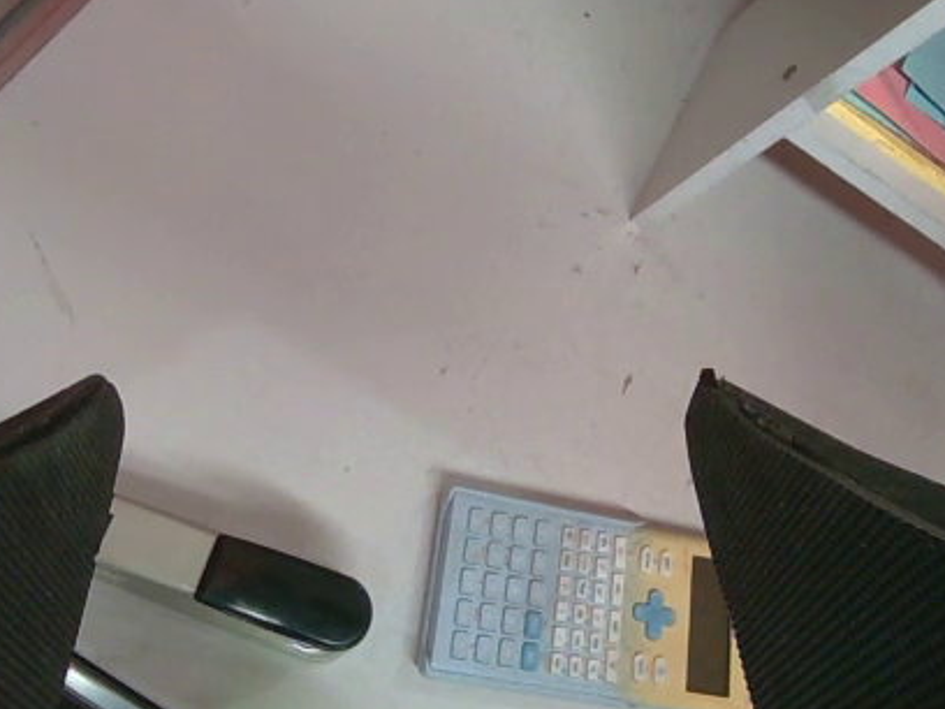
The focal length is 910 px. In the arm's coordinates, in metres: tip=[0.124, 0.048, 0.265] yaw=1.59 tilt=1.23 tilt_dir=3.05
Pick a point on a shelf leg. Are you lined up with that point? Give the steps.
Shelf leg: at (830, 33)
Going straight down, the gripper lands at: (228, 524)
Gap right in the image ≈ 0.219 m
Gap up in the image ≈ 0.191 m
Image right, in the arm's axes = (cos(yaw), sin(yaw)) = (cos(1.59), sin(1.59)) = (-0.019, 1.000)
Image up, in the arm's axes = (-sin(yaw), cos(yaw)) = (-1.000, -0.019)
Move = gap right × image right + gap up × image up = 0.219 × (-0.019, 1.000) + 0.191 × (-1.000, -0.019) = (-0.195, 0.215) m
Target = tip + move = (0.124, 0.048) + (-0.195, 0.215) = (-0.071, 0.263) m
Length of the move = √((-0.195)² + 0.215²) = 0.290 m
Lined up (within 0.02 m)? 0.290 ≥ 0.02, so no
